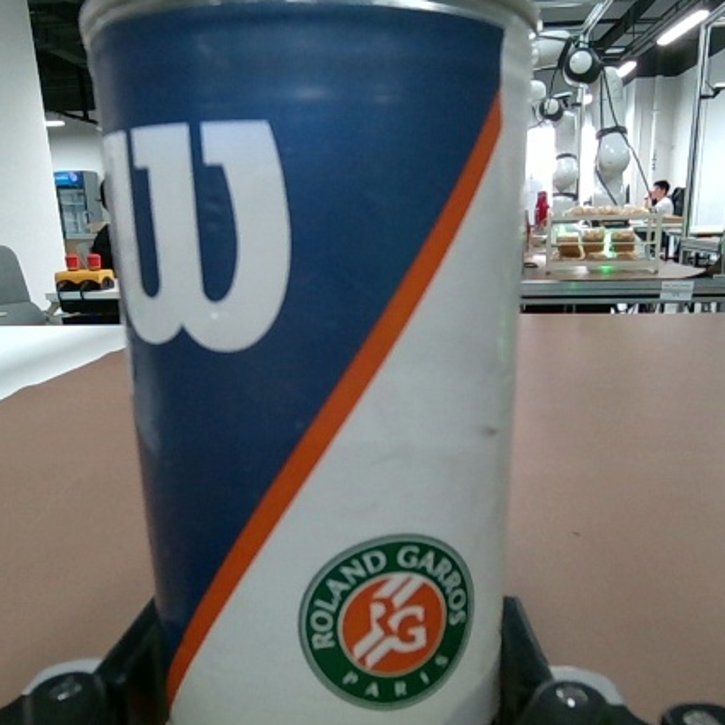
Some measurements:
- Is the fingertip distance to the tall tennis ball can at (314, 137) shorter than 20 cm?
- yes
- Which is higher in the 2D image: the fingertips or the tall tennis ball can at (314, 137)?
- the tall tennis ball can at (314, 137)
